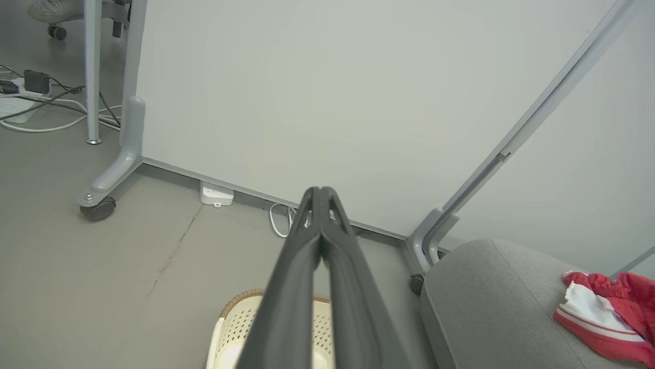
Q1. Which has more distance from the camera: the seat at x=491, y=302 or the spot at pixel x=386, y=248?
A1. That would be the spot at pixel x=386, y=248.

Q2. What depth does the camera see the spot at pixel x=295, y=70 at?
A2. Roughly 59.7 centimeters from the viewpoint.

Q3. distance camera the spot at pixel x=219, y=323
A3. It's roughly 36.7 centimeters from the lens.

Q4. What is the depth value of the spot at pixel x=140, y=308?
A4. Close to 47.4 centimeters.

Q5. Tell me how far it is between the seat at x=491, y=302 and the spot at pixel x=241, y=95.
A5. It's about 73.4 centimeters.

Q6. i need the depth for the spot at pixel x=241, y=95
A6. 61.7 centimeters from the camera.

